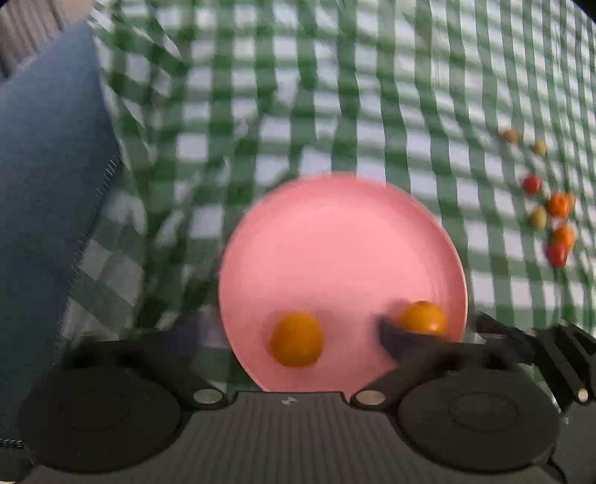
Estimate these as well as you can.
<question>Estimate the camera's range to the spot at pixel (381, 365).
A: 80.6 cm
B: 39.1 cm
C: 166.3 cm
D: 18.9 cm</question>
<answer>D</answer>
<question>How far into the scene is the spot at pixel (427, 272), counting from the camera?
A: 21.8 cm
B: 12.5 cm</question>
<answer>A</answer>
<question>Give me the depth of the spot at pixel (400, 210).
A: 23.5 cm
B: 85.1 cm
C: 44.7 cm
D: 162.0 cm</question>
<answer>A</answer>
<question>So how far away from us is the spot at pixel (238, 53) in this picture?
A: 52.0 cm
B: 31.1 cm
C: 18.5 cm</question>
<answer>B</answer>
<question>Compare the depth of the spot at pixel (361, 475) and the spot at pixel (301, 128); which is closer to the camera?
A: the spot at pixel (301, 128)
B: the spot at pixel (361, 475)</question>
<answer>B</answer>
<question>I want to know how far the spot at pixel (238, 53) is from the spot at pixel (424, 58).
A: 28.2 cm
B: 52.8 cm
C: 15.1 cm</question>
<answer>A</answer>
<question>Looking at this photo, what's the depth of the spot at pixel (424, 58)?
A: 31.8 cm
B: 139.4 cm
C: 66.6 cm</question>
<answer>A</answer>
